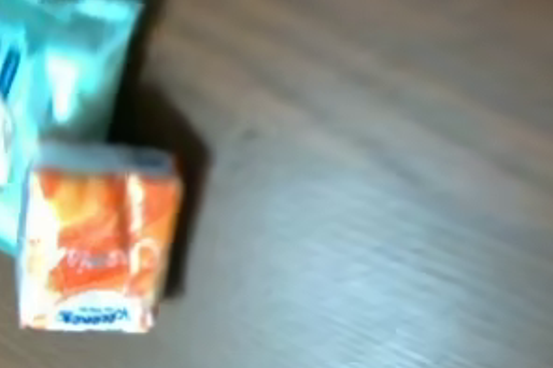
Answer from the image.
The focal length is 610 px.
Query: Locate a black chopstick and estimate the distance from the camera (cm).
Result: I can't see the black chopstick here.
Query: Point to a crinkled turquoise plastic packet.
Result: (x=25, y=90)
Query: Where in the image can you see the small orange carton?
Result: (x=98, y=236)
